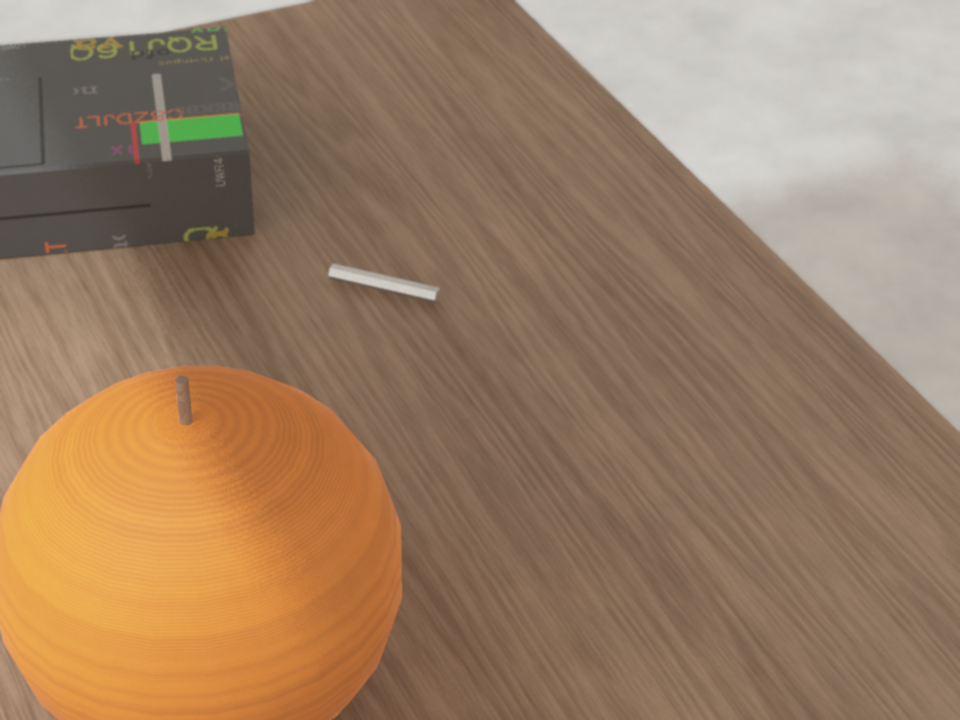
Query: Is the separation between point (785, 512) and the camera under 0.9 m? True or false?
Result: true
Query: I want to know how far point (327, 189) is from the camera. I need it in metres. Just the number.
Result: 0.581
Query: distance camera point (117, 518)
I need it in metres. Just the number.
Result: 0.367
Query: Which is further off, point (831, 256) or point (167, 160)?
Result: point (831, 256)
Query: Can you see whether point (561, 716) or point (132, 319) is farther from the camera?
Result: point (132, 319)
